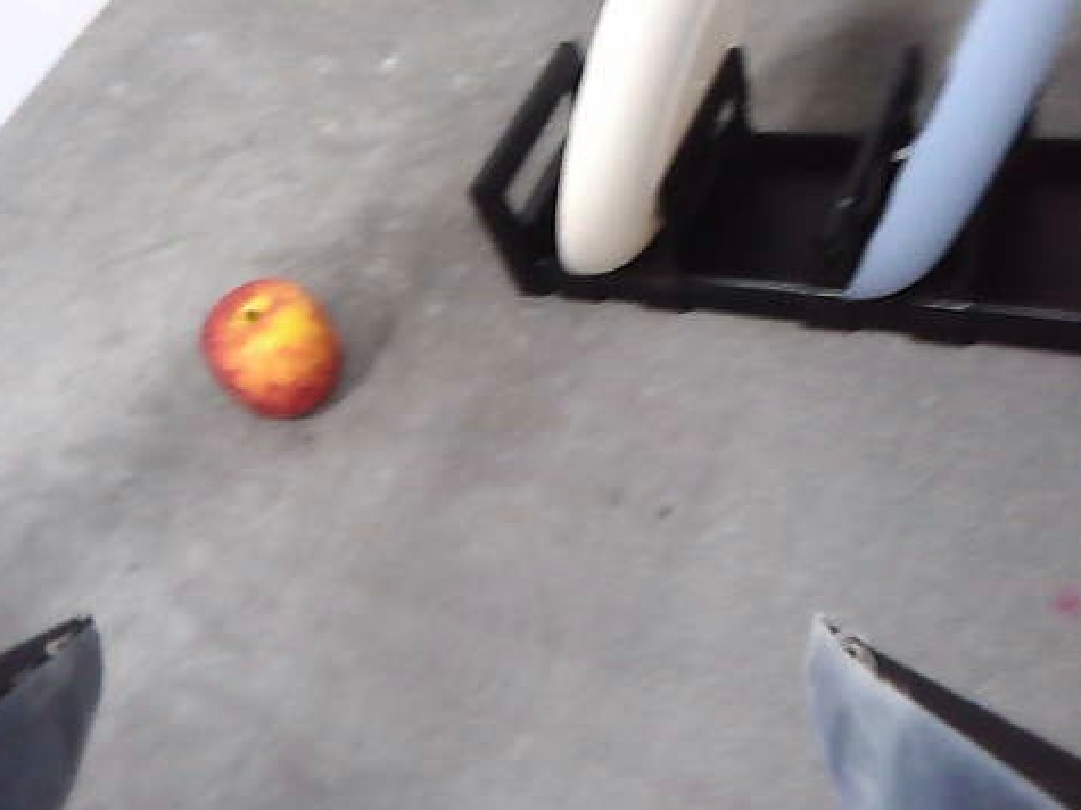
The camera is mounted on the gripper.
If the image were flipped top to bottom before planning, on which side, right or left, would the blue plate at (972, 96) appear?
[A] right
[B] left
[A]
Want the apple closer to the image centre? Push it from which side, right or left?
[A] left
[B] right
[A]
